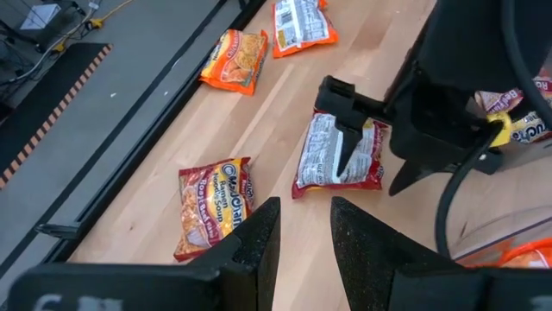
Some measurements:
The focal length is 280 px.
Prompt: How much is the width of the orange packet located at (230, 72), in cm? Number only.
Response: 9

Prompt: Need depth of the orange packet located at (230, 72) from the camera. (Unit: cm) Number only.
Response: 50

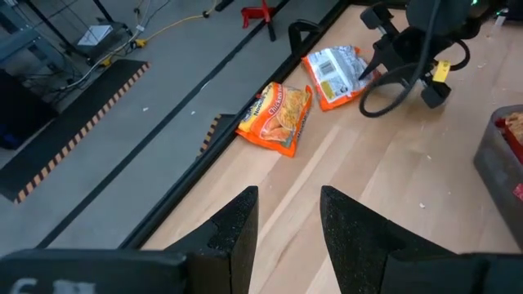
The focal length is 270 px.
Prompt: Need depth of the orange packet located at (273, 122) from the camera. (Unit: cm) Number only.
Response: 45

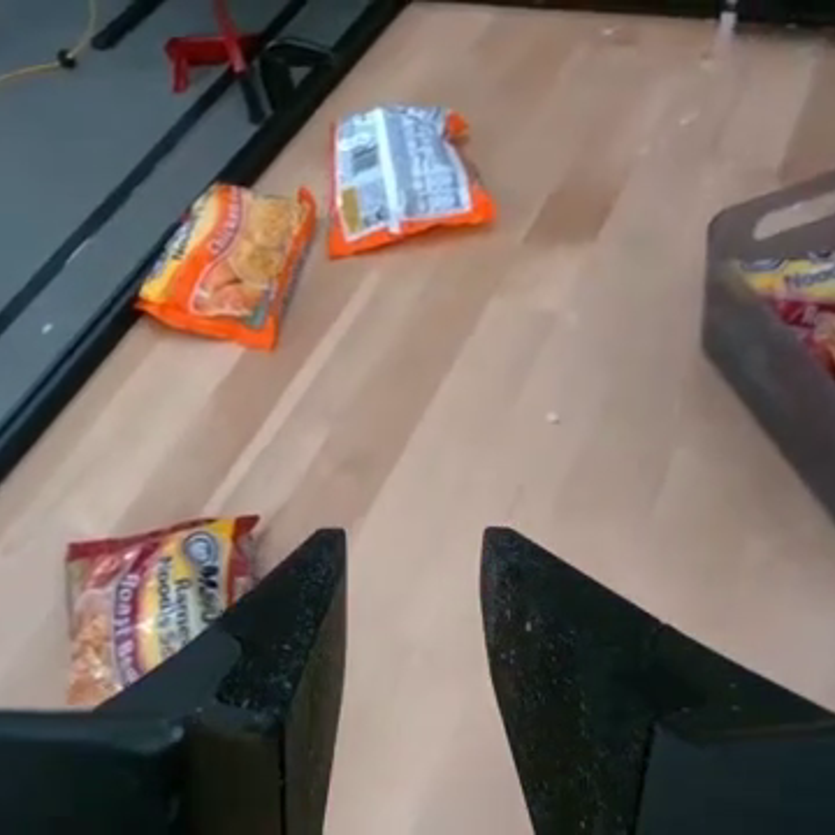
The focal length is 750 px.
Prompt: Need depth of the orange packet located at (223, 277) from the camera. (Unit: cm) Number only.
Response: 53

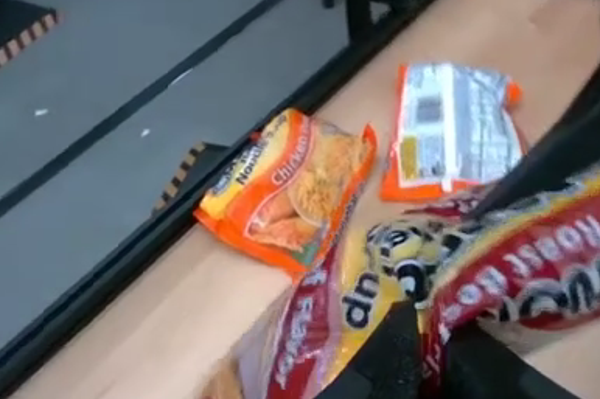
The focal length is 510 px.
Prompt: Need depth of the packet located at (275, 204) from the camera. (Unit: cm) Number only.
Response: 37

